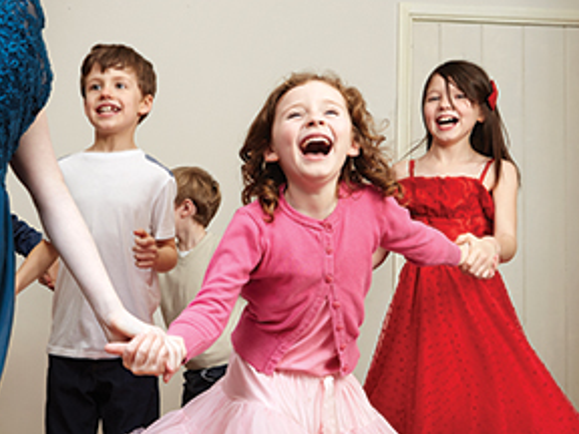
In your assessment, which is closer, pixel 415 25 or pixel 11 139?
pixel 11 139

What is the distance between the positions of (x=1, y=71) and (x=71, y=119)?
2565 mm

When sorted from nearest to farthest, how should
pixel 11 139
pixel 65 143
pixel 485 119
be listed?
pixel 11 139, pixel 485 119, pixel 65 143

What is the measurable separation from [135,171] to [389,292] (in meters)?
1.76

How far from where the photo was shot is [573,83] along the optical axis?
3.77 metres

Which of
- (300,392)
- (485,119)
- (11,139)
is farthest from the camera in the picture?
(485,119)

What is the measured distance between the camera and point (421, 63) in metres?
3.73

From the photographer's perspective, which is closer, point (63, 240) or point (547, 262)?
point (63, 240)

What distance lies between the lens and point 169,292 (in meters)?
2.54

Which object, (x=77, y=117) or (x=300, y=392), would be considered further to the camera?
(x=77, y=117)

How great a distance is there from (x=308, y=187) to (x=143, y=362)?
632 mm

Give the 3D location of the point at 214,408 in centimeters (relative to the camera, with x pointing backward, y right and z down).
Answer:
(-151, -15, 37)

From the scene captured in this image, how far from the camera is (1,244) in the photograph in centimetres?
99

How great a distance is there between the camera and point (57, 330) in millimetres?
1980

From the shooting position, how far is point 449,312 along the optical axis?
2081 millimetres

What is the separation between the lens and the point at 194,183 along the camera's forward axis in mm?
2650

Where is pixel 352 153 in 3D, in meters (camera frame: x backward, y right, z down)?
(-1.68, 0.13, -0.13)

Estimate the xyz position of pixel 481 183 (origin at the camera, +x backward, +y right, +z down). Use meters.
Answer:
(-2.22, 0.50, -0.09)

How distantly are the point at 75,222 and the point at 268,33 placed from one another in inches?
106

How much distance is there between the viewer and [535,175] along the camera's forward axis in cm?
369

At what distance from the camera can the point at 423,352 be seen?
203 cm

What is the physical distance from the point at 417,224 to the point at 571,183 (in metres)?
2.19

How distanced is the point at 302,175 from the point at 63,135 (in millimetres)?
2152
